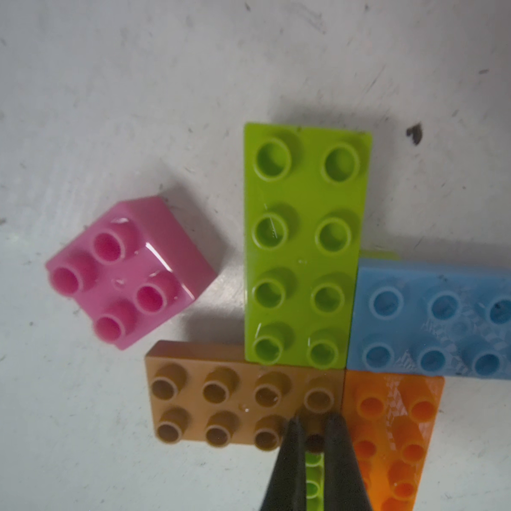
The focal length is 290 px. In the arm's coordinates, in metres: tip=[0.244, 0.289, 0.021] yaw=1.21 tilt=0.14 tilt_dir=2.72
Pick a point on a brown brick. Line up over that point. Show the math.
Brown brick: at (239, 397)
Where the gripper would land: (297, 392)
Gap right in the picture ~ -0.019 m
Gap up in the picture ~ 0.012 m
Picture right, in the arm's axes = (cos(yaw), sin(yaw)) = (cos(1.21), sin(1.21)) = (0.353, 0.936)
Picture up, in the arm's axes = (-sin(yaw), cos(yaw)) = (-0.936, 0.353)
Move = gap right * picture right + gap up * picture up = -0.019 * (0.353, 0.936) + 0.012 * (-0.936, 0.353) = (-0.018, -0.014) m
New position = tip + move = (0.244, 0.289) + (-0.018, -0.014) = (0.226, 0.275) m
Length of the move = sqrt((-0.018)**2 + (-0.014)**2) = 0.023 m
Lined up before moving (within 0.02 m)? 0.023 >= 0.02, so no
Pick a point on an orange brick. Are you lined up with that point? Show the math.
Orange brick: at (394, 425)
Where the gripper would land: (297, 392)
Gap right in the picture ~ 0.030 m
Gap up in the picture ~ 0.003 m
Picture right, in the arm's axes = (cos(yaw), sin(yaw)) = (cos(1.21), sin(1.21)) = (0.353, 0.936)
Picture up, in the arm's axes = (-sin(yaw), cos(yaw)) = (-0.936, 0.353)
Move = gap right * picture right + gap up * picture up = 0.030 * (0.353, 0.936) + 0.003 * (-0.936, 0.353) = (0.008, 0.029) m
New position = tip + move = (0.244, 0.289) + (0.008, 0.029) = (0.252, 0.318) m
Length of the move = sqrt(0.008**2 + 0.029**2) = 0.030 m
Lined up (within 0.02 m)? 0.030 >= 0.02, so no
